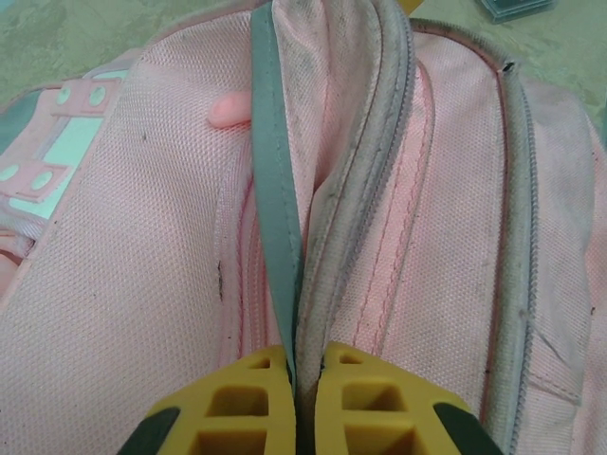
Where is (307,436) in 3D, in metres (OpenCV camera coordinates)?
(0.002, 0.040, 0.070)

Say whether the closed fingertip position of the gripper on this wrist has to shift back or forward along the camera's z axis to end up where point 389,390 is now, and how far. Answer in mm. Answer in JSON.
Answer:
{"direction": "back", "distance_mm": 24}

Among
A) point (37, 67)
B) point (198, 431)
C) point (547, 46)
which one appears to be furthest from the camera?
point (37, 67)

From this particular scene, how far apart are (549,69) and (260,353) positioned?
331mm

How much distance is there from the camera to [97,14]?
0.454 meters

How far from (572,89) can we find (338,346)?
0.306 meters

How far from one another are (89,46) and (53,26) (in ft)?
0.283

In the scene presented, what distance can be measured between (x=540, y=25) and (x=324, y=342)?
1.216 feet

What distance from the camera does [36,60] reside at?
1.403ft

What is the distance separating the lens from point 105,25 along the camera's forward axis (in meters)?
0.438

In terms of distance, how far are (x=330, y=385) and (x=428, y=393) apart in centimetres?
1.8

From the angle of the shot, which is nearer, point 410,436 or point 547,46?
point 410,436

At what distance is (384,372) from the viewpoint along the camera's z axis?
73 millimetres

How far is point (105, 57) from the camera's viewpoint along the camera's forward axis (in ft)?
1.340

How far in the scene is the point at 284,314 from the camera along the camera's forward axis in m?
0.083

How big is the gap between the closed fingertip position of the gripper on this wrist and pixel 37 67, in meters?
0.494

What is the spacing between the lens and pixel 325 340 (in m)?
0.077

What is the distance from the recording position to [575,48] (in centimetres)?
29.7

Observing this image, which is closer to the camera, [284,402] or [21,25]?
[284,402]

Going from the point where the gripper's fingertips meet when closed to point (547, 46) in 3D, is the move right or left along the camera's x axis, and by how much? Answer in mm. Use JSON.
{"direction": "right", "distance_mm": 205}

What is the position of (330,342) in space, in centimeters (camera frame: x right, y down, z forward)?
(0.7, 2.8, 8.9)

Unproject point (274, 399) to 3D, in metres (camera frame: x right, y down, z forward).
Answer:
(-0.004, 0.031, 0.066)

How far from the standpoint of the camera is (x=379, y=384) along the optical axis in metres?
0.071

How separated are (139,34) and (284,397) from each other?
0.464 m

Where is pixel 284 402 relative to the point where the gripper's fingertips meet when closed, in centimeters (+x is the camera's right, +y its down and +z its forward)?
(-0.4, -0.3, -2.9)

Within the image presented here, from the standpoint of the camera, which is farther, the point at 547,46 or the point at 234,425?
the point at 547,46

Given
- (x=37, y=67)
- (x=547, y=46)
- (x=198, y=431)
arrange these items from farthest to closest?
(x=37, y=67), (x=547, y=46), (x=198, y=431)
